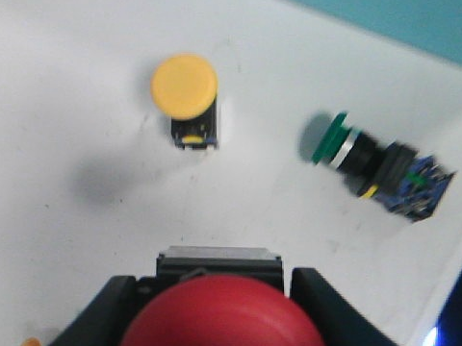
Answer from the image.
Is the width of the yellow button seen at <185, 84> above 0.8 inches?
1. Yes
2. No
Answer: 1
